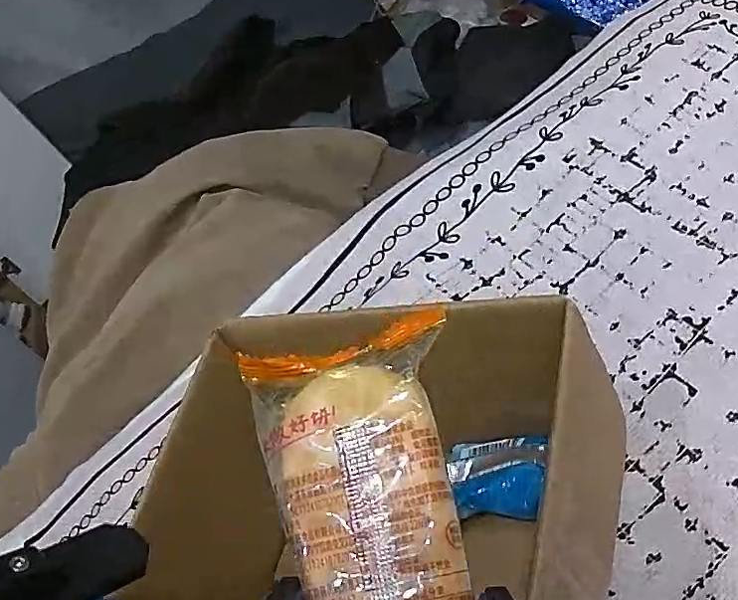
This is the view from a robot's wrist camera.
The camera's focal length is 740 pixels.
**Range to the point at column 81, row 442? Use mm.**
The point at column 81, row 442 sits about 602 millimeters away.

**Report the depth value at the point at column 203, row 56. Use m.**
Roughly 1.703 meters.

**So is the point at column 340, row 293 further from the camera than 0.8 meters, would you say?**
No

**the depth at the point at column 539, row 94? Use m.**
The camera is 0.486 meters from the point at column 539, row 94.

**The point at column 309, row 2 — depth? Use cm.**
I'd estimate 173.2 centimeters.

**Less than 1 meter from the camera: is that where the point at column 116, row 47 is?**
No

